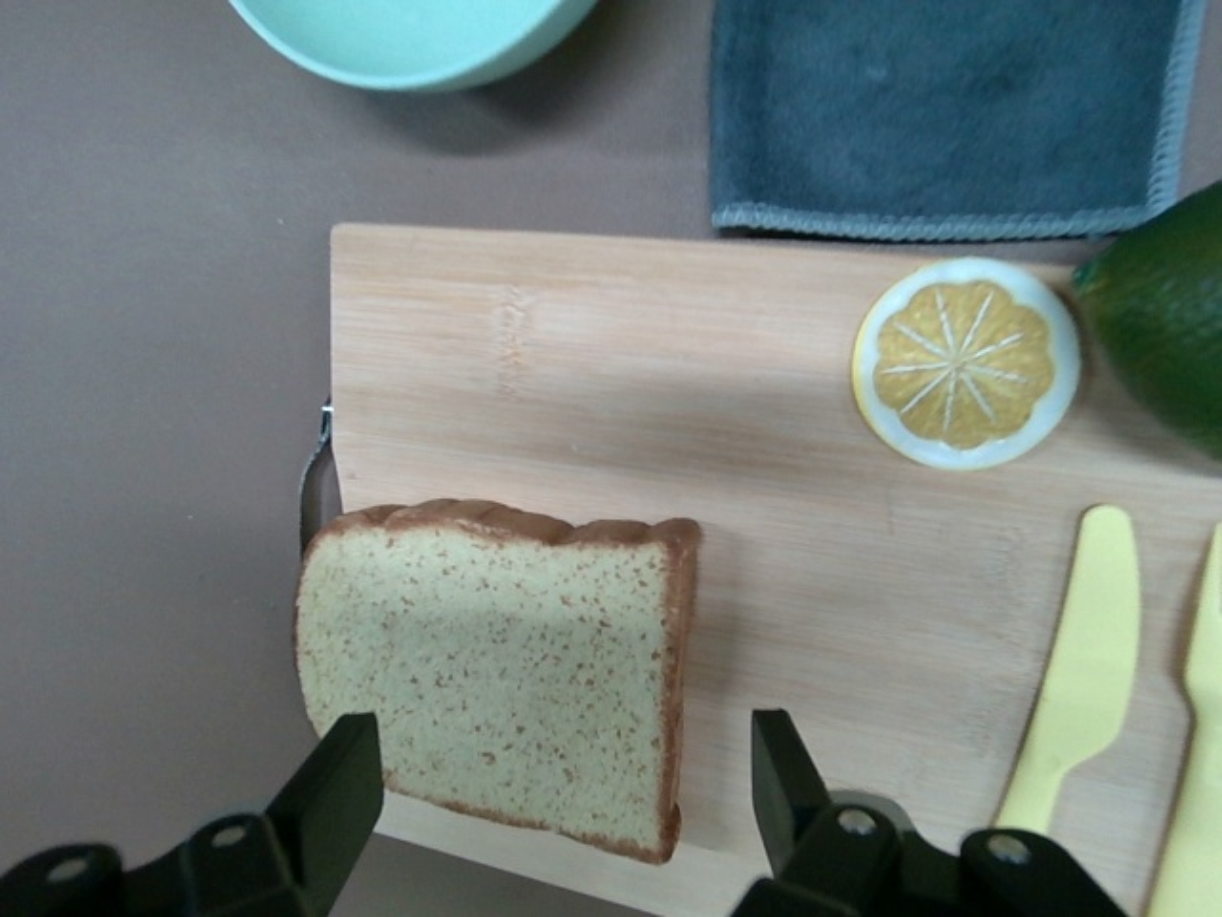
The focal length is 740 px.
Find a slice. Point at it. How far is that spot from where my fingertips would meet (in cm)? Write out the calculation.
Where the fingertips would meet: pixel (566, 730), depth ≈ 16.4 cm
Slice: pixel (510, 640), depth ≈ 24.4 cm
Forward = object depth − fingertip depth = 24.4 − 16.4 = 8.0 cm
Right of the fingertips ≈ -2.4 cm
Down from the fingertips ≈ 0.0 cm
Distance = √(forward² + right² + down²) = √(8.0² + (-2.4)² + 0.0²) = 8.4 cm
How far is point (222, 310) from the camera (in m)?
0.28
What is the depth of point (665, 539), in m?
0.22
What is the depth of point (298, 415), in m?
0.28
